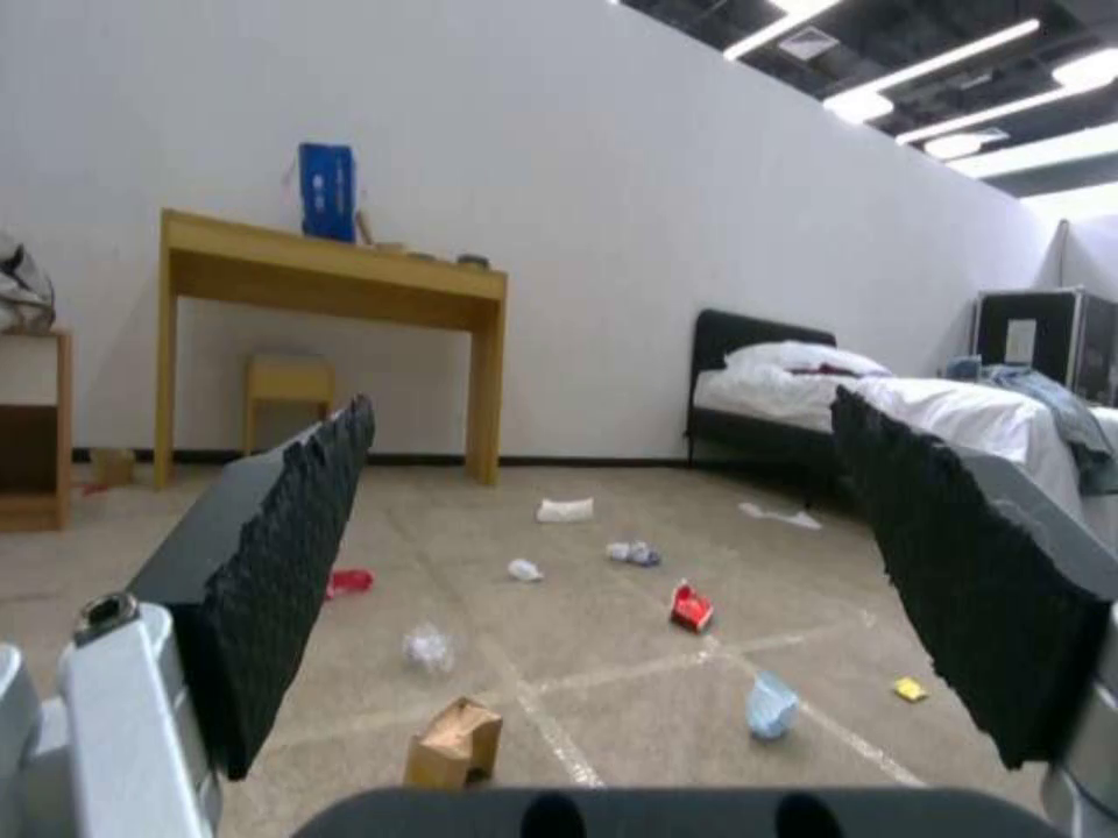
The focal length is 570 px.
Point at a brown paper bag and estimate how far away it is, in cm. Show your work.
Pixel: (455, 748)
Edges: (412, 737), (497, 752)
Span in the image = √((497 − 412)² + (752 − 737)²) = 86 px
Physical span ≈ 13.1 cm
Distance from the camera = focal length × physical span / span in the image = 570 × 13.1 / 86 = 86.8 cm
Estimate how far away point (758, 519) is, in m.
2.701
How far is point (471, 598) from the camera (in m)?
1.513
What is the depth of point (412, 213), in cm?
291.1
